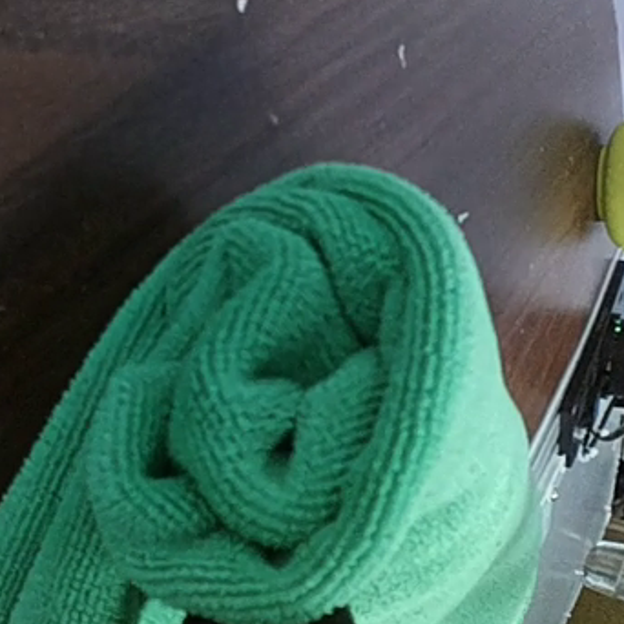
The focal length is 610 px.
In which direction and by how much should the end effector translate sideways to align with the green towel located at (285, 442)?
right by 0.2 centimeters
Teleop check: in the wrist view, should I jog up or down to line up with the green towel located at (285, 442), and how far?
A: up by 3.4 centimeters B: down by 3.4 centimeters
A
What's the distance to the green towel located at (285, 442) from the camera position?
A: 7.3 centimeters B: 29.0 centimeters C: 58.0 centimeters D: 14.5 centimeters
A
